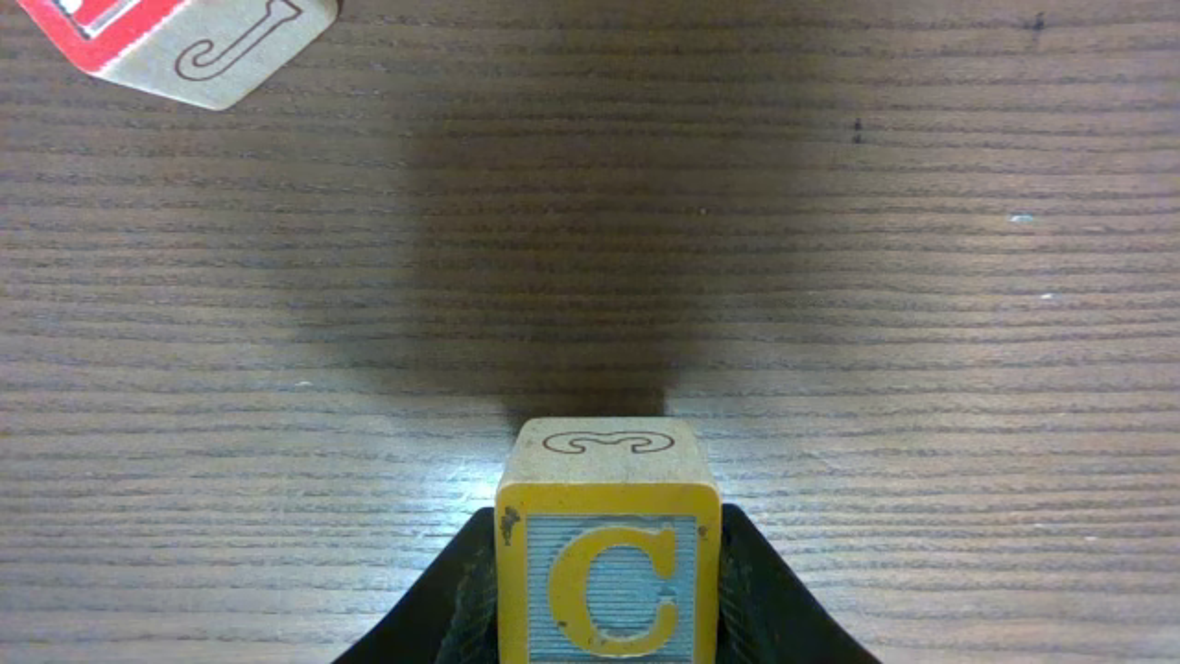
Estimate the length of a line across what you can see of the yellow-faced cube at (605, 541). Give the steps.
True size ≈ 2.8 cm
Opposite edges: (496, 541), (719, 541)
Apparent size = 719 - 496 = 223 px
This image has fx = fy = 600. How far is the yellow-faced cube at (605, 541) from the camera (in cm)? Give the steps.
Distance = focal length × true size / apparent size = 600 × 2.8 / 223 = 7.5 cm
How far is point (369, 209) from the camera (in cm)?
11.1
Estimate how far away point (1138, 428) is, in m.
0.129
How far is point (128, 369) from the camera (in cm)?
11.4
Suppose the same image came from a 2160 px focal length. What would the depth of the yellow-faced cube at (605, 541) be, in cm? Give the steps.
Distance = focal length × true size / apparent size = 2160 × 2.8 / 223 = 27.1 cm
